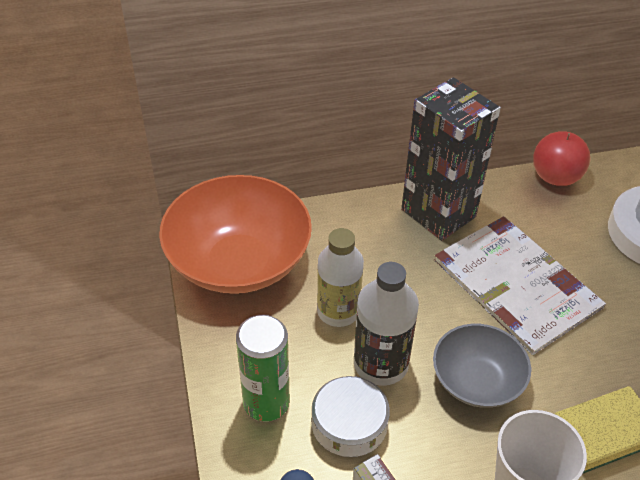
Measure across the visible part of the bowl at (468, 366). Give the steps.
True span ≈ 10.8 cm
Opposite edges: (434, 366), (530, 366)
Apparent span = 530 - 434 = 96 px
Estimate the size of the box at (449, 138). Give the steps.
True span ≈ 20.6 cm
Opposite edges: (429, 231), (462, 83)
Apparent span = sqrt((462 - 429)^2 + (231 - 83)^2) = 152 px
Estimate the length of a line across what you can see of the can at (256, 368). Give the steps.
True span ≈ 5.1 cm
Opposite edges: (239, 369), (288, 367)
Apparent span = sqrt((288 - 239)^2 + (369 - 367)^2) = 49 px
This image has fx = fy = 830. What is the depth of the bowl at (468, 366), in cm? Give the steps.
Depth = focal length * true span / apparent span = 830 * 10.8 / 96 = 93.4 cm
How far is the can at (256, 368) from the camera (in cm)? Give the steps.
Depth = focal length * true span / apparent span = 830 * 5.1 / 49 = 86.4 cm
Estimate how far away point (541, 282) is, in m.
1.04
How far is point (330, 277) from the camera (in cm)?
94.2
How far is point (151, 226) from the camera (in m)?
2.11
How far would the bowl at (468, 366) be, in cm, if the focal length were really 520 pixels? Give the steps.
Depth = focal length * true span / apparent span = 520 * 10.8 / 96 = 58.5 cm
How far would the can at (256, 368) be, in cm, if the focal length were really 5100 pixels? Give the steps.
Depth = focal length * true span / apparent span = 5100 * 5.1 / 49 = 530.8 cm
